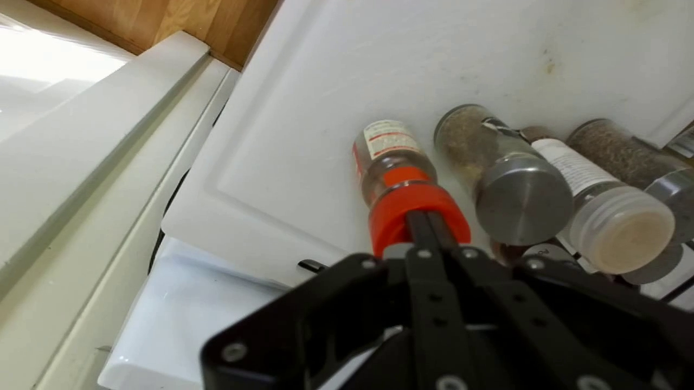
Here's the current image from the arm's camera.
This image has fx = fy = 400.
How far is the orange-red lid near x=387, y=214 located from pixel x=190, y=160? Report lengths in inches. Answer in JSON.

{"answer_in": 21.0}

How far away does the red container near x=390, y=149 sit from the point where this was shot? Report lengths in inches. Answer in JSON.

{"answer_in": 8.4}

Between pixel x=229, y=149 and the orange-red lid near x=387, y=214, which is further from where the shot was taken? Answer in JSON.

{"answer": "pixel x=229, y=149"}

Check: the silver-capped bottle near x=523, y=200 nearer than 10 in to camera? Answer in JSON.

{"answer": true}

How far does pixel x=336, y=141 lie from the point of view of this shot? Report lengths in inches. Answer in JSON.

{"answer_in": 10.4}

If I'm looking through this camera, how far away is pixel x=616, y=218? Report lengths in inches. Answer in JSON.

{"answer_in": 7.5}

